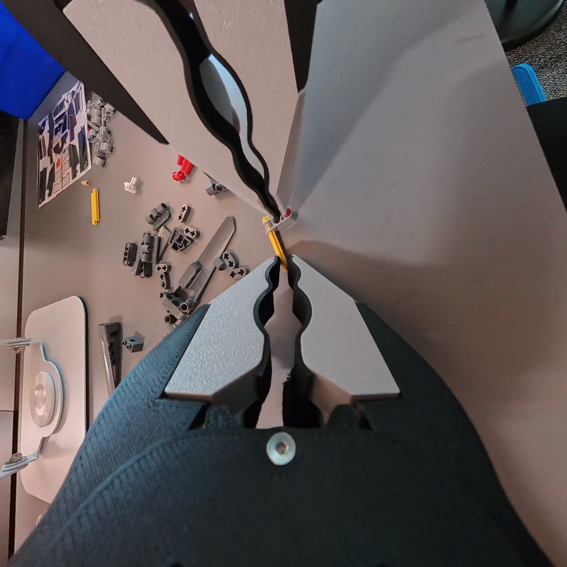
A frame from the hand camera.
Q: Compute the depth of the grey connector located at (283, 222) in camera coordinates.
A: About 15.3 centimetres
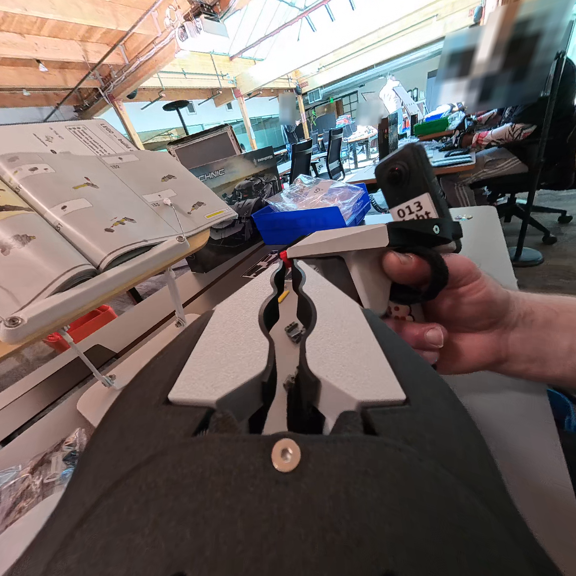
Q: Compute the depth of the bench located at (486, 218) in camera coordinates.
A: About 55.3 centimetres
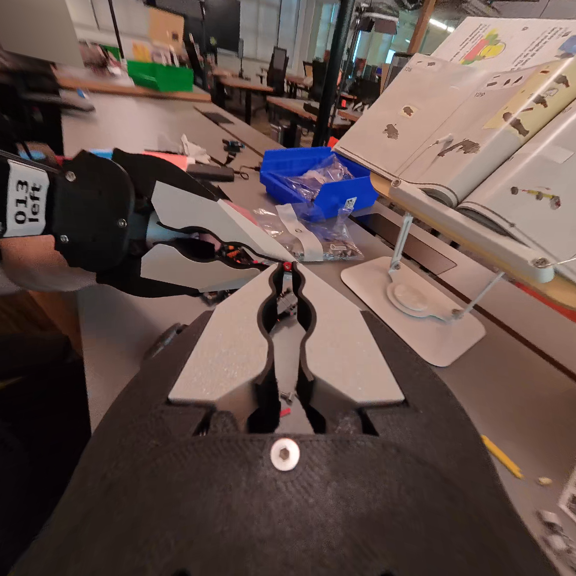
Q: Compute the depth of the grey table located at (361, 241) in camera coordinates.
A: About 56.6 centimetres
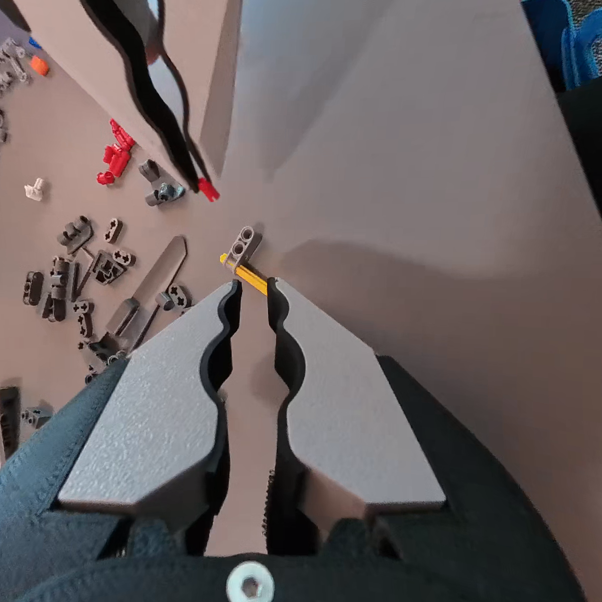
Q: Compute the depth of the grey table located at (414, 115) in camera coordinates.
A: About 17.0 centimetres
